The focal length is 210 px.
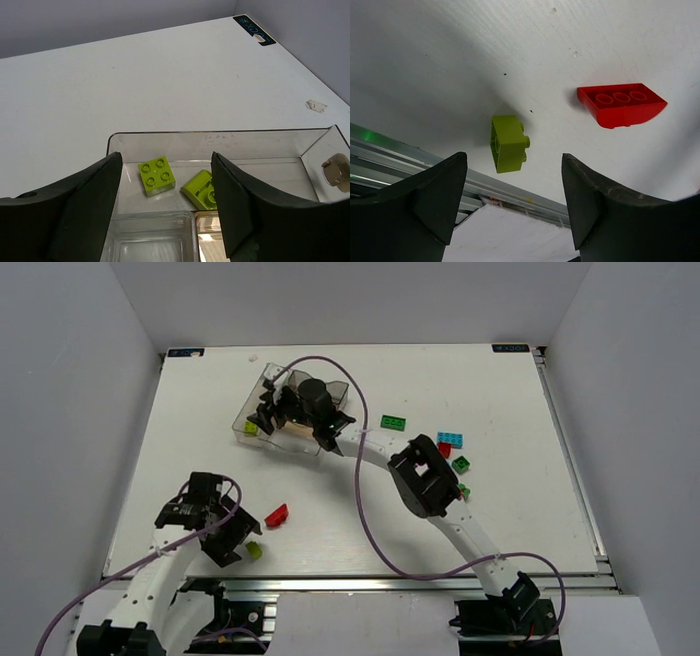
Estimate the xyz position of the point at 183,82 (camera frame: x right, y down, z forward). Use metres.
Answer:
(0.014, -0.081, 0.335)

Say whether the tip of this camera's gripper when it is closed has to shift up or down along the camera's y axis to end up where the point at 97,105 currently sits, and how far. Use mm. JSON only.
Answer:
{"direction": "up", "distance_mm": 58}

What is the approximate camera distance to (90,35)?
0.409m

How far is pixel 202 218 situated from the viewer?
0.534 ft

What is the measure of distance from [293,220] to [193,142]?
0.570 feet

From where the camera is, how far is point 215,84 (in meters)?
0.336

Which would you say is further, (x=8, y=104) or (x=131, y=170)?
(x=8, y=104)

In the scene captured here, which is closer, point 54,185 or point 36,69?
point 54,185

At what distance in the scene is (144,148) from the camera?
0.739 feet

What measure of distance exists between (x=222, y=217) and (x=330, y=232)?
0.078 metres

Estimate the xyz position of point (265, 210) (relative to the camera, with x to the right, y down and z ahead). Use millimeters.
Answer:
(27, 23, 63)

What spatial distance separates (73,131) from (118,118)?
58 millimetres

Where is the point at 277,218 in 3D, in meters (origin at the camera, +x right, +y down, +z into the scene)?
(0.027, 0.022, 0.055)

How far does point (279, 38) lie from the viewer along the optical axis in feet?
1.331

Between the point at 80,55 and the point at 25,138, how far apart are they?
171 millimetres

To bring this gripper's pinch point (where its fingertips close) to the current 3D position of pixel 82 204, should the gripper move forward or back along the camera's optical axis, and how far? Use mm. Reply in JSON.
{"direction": "back", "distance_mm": 62}

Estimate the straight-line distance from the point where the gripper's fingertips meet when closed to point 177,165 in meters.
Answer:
0.106

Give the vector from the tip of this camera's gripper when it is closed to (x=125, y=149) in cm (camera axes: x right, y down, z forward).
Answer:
(-4.5, -0.1, 7.3)

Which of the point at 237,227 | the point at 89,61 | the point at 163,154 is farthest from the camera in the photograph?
the point at 89,61

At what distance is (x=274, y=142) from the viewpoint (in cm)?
23.4

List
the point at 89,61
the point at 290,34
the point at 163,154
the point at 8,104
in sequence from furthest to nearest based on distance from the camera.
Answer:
the point at 290,34
the point at 89,61
the point at 8,104
the point at 163,154

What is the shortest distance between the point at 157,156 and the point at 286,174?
15.5cm

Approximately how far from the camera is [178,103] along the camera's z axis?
1.016 ft

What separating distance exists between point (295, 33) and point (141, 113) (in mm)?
308

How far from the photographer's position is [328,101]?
32.6 cm

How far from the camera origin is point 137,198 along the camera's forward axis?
0.750 ft

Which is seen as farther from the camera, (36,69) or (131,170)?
(36,69)
